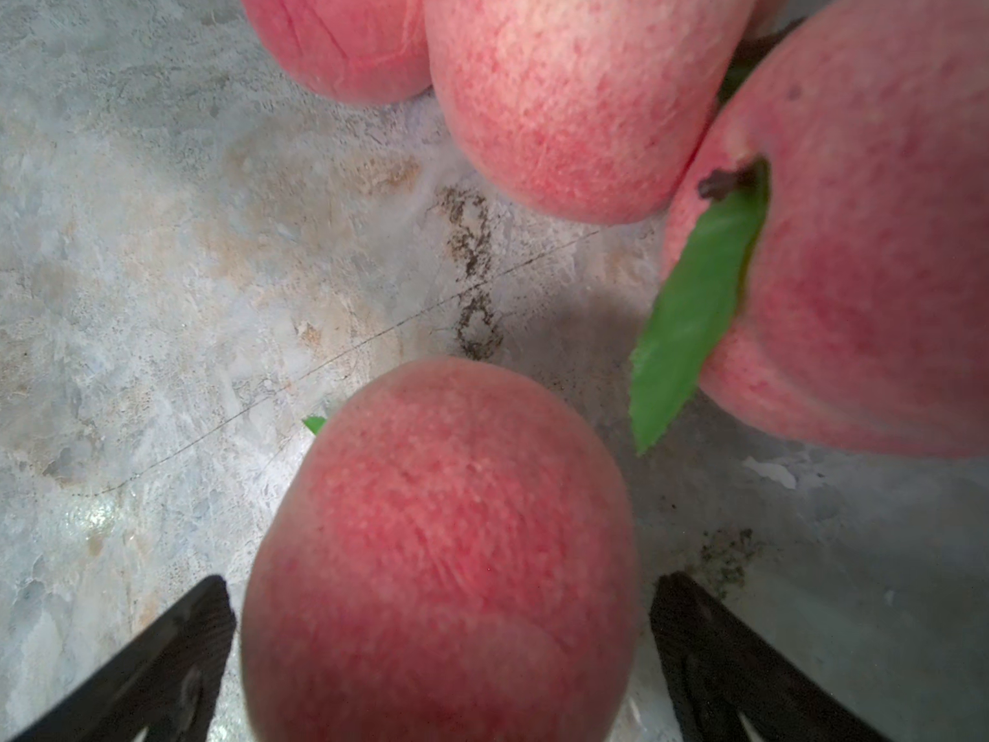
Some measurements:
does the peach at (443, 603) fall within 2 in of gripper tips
Yes.
